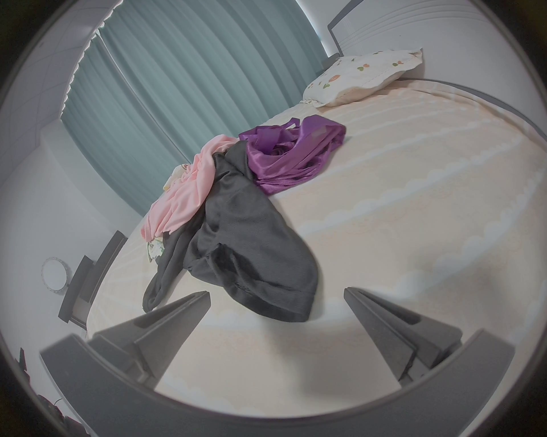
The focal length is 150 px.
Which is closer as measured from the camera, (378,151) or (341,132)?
(378,151)

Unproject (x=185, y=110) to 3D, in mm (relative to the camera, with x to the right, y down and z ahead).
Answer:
(-853, -1053, 1103)

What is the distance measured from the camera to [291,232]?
0.14 meters

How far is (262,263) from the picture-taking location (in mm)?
124

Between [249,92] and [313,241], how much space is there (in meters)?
1.48

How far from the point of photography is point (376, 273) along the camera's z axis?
0.08 meters

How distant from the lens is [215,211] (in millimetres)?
195

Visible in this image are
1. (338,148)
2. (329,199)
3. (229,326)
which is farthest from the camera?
(338,148)

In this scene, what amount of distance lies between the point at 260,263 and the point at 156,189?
2.38 metres

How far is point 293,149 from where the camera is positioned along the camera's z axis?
0.589 ft

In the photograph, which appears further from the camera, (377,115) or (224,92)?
(224,92)

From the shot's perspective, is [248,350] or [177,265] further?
[177,265]

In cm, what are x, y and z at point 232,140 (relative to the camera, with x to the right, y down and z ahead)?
(-8.6, -16.4, 28.3)

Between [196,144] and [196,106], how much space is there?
396 mm

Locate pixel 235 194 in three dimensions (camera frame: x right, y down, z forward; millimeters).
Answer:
(-49, -32, 187)

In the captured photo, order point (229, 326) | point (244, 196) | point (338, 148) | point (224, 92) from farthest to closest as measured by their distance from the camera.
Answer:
1. point (224, 92)
2. point (338, 148)
3. point (244, 196)
4. point (229, 326)

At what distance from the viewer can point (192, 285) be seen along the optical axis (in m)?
0.17

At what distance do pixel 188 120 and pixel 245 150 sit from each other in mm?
1521

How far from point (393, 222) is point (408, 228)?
0.01 metres

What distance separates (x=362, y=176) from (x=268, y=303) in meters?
0.16

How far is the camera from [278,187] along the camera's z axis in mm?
204

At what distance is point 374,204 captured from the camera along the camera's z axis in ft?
0.39

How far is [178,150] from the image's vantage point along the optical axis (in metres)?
1.39
